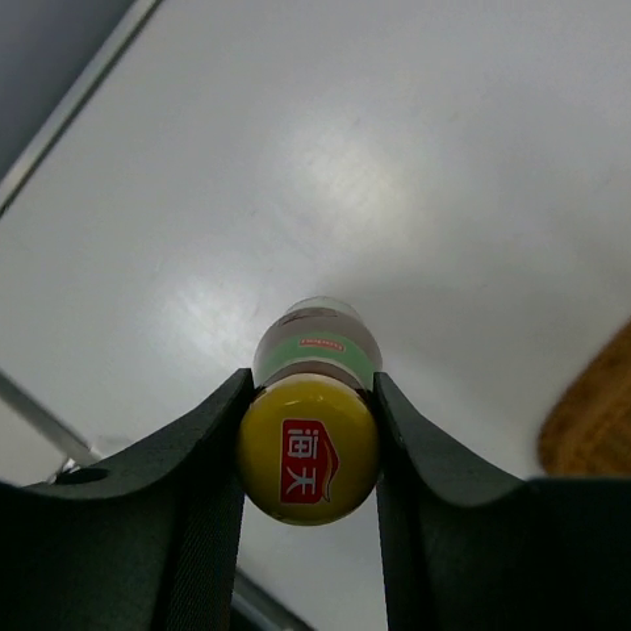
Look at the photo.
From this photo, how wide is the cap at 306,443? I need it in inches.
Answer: Probably around 1.2 inches.
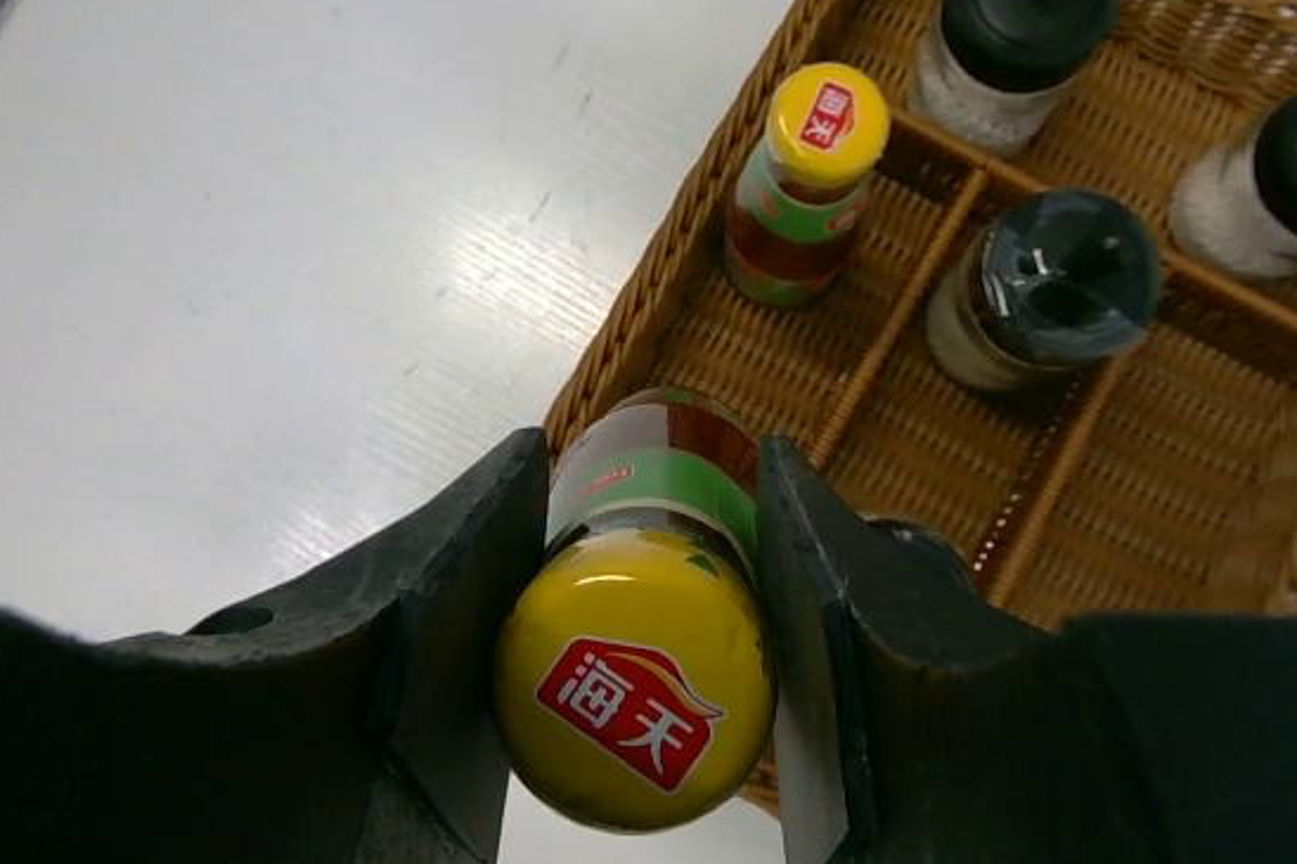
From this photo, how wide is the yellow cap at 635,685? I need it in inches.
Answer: Probably around 1.2 inches.
